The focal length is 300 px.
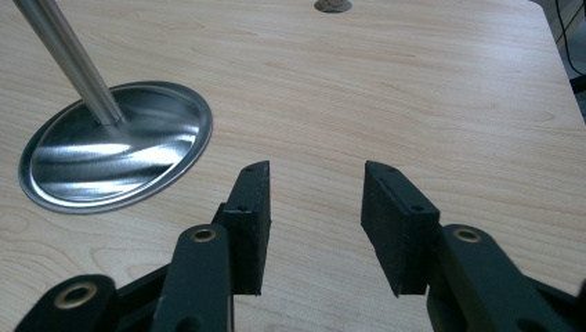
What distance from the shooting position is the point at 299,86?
27.9 cm

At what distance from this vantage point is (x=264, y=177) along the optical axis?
9.2 centimetres

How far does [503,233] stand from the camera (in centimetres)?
17.8

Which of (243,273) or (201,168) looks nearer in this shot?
(243,273)

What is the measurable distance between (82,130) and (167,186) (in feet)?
0.297

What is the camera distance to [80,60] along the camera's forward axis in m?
0.192

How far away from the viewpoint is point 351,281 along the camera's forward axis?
163mm

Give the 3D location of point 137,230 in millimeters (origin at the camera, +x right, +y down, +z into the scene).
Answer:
(-97, 41, 188)

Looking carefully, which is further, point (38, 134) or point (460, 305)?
point (38, 134)

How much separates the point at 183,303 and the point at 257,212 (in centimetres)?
2.9

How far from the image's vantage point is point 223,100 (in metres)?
0.270

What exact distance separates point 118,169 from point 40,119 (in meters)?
0.116

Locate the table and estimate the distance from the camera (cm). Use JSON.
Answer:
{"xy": [430, 90], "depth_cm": 26.8}

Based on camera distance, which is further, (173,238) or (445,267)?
(173,238)

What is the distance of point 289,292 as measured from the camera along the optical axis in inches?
6.33

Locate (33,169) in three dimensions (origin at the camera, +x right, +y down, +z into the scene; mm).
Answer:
(-190, 3, 219)

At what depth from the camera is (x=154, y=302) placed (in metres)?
0.064

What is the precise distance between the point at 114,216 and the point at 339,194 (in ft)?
0.487
